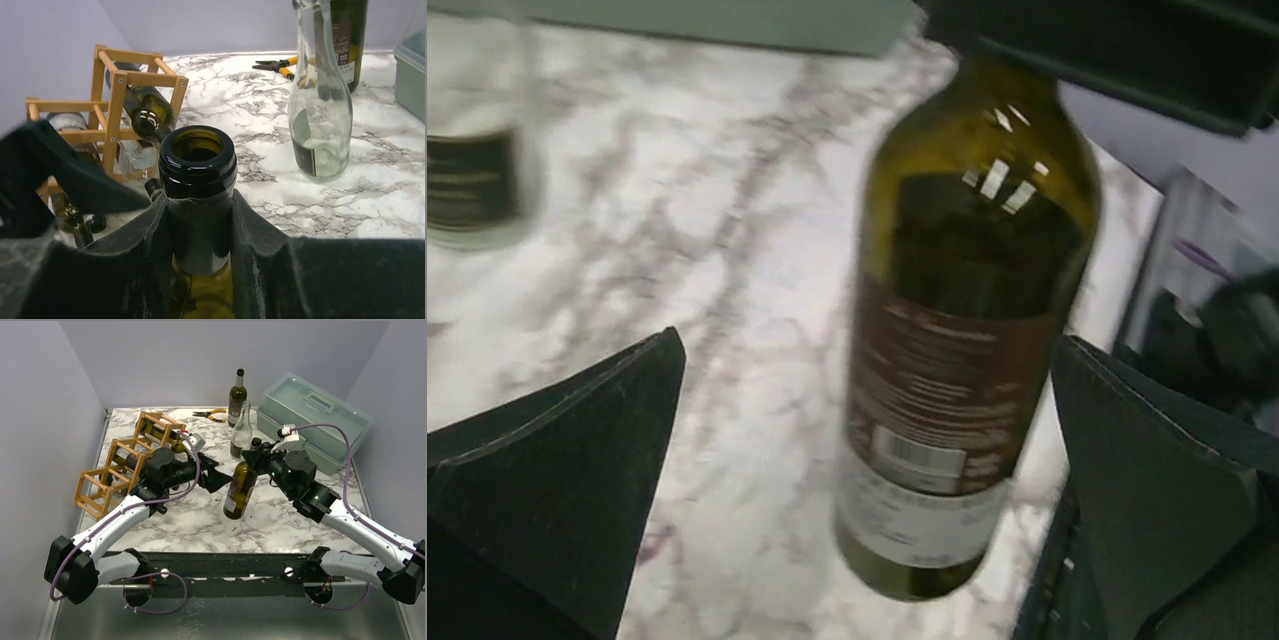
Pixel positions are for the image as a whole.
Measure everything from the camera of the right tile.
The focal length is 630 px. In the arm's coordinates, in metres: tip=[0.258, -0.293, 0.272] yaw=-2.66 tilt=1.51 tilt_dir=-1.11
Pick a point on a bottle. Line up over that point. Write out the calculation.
Bottle: at (960, 360)
Spot straight below the gripper: (709, 562)
Offset right in the image ≈ 0.034 m
Offset up in the image ≈ 0.013 m
Image right, in the arm's axes = (cos(yaw), sin(yaw)) = (cos(-2.66), sin(-2.66)) = (-0.886, -0.463)
Image up, in the arm's axes = (-sin(yaw), cos(yaw)) = (0.463, -0.886)
Move = offset right * image right + offset up * image up = 0.034 * (-0.886, -0.463) + 0.013 * (0.463, -0.886) = (-0.024, -0.027) m
New position = tip + move = (0.258, -0.293) + (-0.024, -0.027) = (0.234, -0.320) m
Distance to move = sqrt((-0.024)^2 + (-0.027)^2) = 0.036 m
Lined up to begin with (within 0.02 m)? 0.036 >= 0.02, so no
